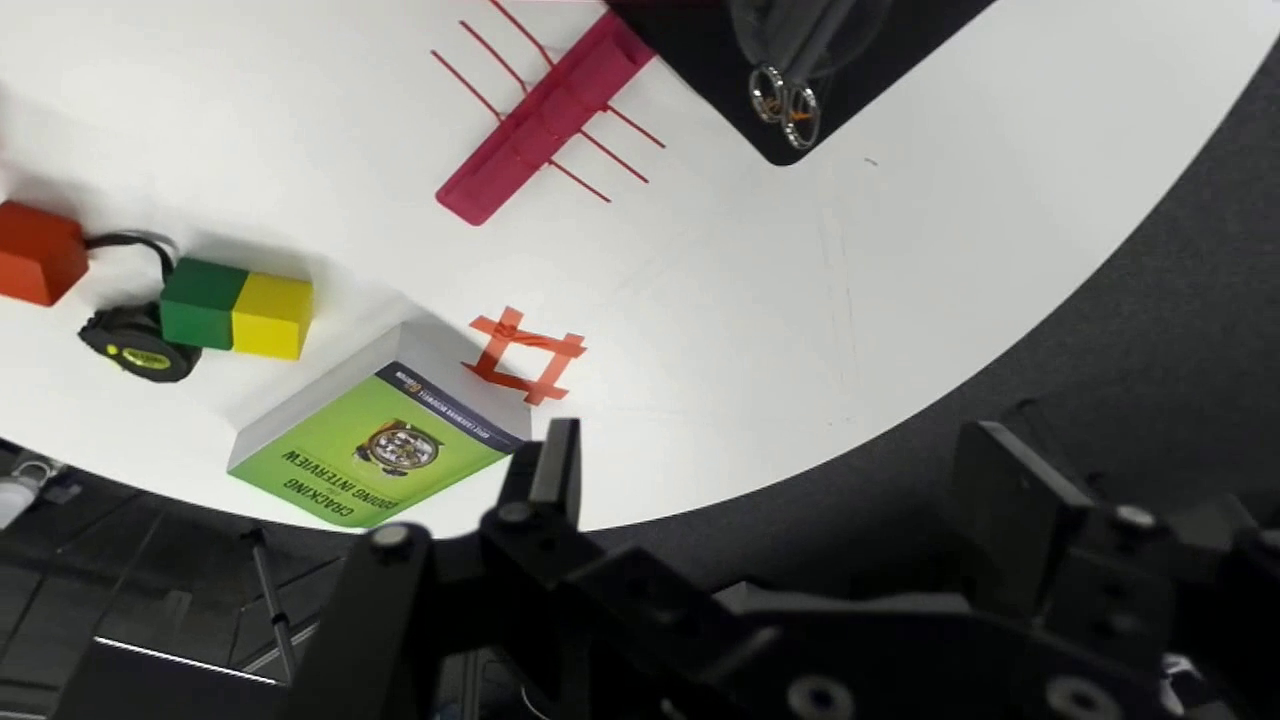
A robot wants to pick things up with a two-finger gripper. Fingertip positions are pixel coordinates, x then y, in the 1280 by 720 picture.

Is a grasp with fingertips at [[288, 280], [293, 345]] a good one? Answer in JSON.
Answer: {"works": true}

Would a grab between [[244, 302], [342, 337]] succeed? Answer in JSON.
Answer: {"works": false, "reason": "finger_hits_object"}

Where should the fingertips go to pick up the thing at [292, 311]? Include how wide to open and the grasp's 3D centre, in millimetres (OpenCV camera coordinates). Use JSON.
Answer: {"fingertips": [[281, 276], [311, 348]], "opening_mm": 84, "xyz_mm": [-281, -38, 579]}

